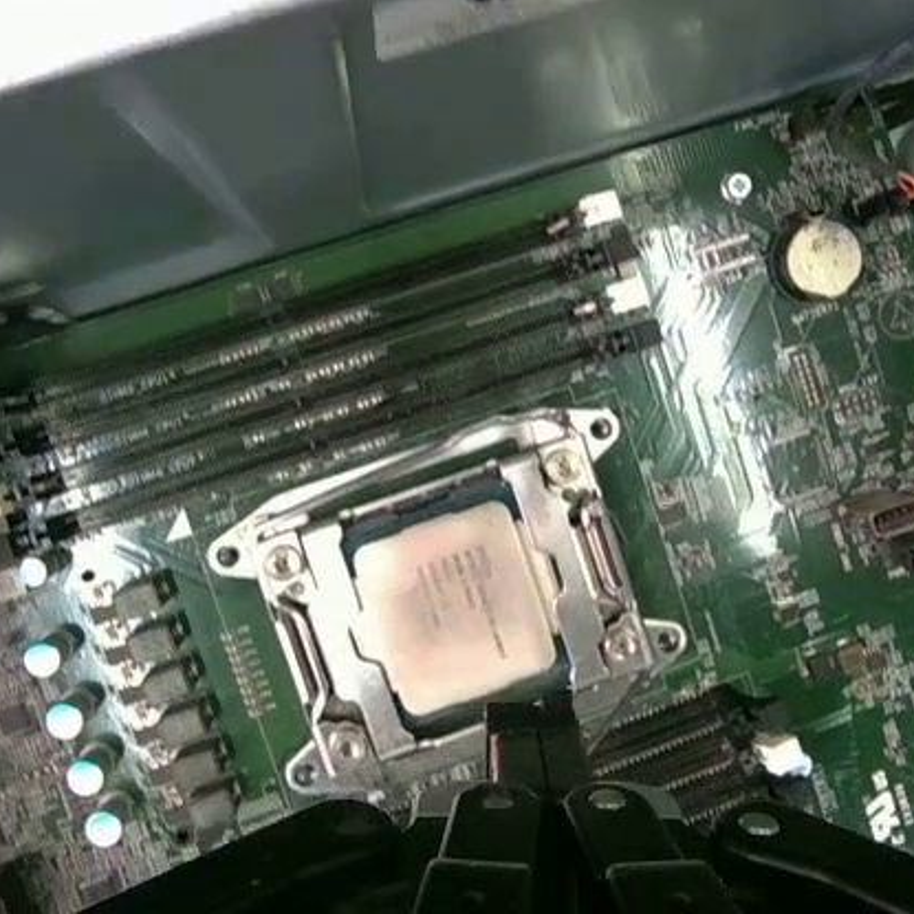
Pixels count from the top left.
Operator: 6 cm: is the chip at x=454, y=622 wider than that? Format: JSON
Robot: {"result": false}
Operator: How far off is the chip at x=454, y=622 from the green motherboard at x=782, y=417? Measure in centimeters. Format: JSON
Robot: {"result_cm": 9.7}
